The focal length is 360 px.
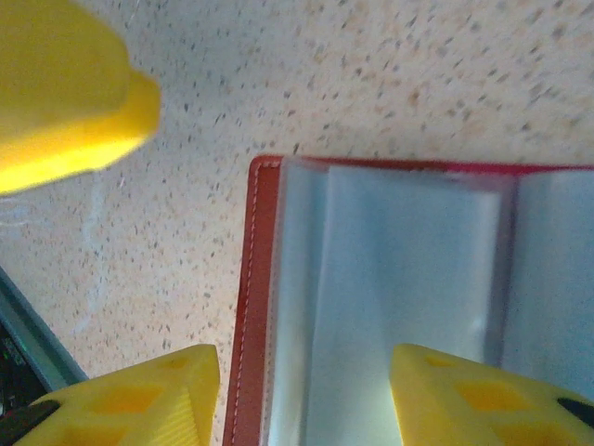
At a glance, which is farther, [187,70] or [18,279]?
[18,279]

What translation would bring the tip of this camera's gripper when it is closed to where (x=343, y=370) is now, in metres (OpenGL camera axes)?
(0.014, -0.013, -0.028)

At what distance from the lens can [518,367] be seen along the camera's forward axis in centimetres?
9.6

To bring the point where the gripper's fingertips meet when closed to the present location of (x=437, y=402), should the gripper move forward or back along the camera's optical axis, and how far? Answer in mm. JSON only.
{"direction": "back", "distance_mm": 30}

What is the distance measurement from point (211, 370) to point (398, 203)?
70 millimetres

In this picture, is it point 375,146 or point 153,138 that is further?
point 153,138

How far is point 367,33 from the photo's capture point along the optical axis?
0.122 meters

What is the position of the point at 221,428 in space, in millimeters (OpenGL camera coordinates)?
(-36, -95, -170)

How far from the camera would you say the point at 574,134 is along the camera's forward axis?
90 mm

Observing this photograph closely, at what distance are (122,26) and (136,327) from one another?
6.99 inches

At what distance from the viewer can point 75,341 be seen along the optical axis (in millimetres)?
260

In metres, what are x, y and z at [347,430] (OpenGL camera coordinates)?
(0.017, -0.069, -0.121)

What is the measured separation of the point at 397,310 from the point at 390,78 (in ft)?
0.244

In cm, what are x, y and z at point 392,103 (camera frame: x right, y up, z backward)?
(3.0, 4.0, -11.8)

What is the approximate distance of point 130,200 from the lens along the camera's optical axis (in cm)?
21.2

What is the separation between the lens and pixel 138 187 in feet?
0.676

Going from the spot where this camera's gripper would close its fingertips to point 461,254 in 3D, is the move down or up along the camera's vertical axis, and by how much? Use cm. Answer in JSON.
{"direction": "up", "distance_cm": 2.7}

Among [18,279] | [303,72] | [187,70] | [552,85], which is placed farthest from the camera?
[18,279]

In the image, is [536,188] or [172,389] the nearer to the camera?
[172,389]

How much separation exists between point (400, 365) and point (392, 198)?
0.159 ft

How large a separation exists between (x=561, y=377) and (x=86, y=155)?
136 millimetres

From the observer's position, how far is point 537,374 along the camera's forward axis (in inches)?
3.61

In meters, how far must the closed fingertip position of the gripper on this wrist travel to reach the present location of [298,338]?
0.039

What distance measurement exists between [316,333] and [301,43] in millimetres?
108

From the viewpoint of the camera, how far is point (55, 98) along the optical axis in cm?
6.5

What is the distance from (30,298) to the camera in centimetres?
31.0

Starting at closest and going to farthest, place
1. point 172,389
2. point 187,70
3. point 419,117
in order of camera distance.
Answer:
1. point 172,389
2. point 419,117
3. point 187,70
